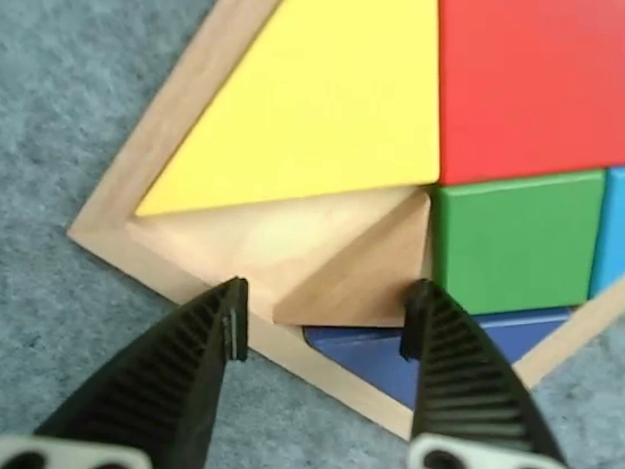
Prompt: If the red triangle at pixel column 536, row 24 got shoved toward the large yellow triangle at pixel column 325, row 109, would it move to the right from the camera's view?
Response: No

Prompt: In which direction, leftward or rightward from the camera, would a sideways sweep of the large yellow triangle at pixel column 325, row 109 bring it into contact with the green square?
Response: Rightward

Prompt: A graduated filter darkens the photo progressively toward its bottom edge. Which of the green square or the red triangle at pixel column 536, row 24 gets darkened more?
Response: The green square

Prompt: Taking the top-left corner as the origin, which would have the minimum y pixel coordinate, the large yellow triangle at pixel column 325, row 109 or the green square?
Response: The large yellow triangle

